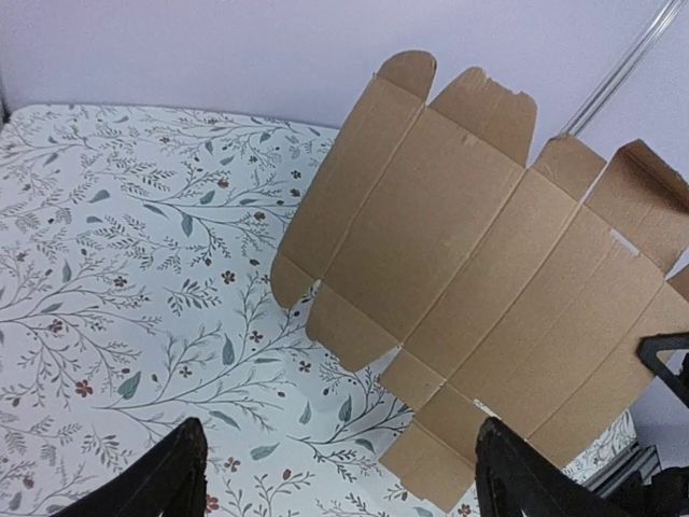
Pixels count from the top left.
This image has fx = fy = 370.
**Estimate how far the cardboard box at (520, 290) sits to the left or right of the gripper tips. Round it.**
Best guess: 13 cm right.

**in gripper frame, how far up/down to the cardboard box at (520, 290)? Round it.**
Go 4 cm down.

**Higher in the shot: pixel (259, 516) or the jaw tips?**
The jaw tips are higher in the shot.

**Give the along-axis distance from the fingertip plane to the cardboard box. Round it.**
Roughly 15 cm.

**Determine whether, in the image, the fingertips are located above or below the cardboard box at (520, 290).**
In the image, the fingertips are below the cardboard box at (520, 290).

